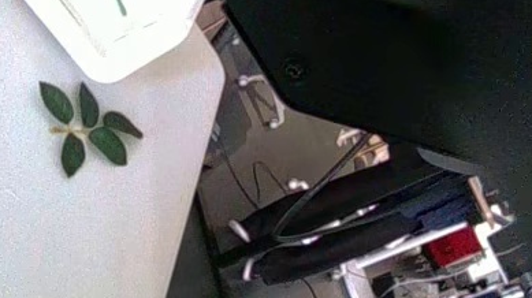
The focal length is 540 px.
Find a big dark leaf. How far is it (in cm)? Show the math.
Location: (58, 103)
Edges: (42, 82), (70, 119)
Span in the image = sqrt((70 - 42)^2 + (119 - 82)^2) = 46 px
True span: about 4.2 cm
Distance from the camera = focal length * true span / span in the image = 540 * 4.2 / 46 = 49.3 cm
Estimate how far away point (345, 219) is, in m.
2.07
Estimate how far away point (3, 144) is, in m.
0.42
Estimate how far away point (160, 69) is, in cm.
73.9
